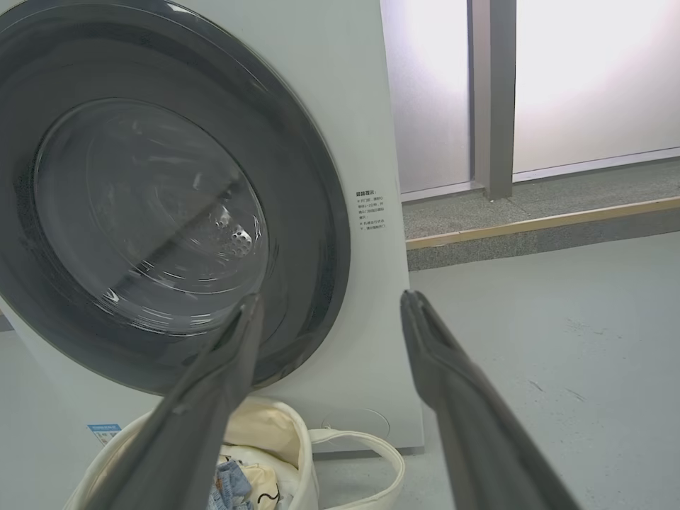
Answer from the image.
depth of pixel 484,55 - 114.8 centimetres
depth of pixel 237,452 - 53.1 centimetres
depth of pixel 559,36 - 115.8 centimetres
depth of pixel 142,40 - 31.1 centimetres
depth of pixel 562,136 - 130.2 centimetres
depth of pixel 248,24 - 32.3 centimetres
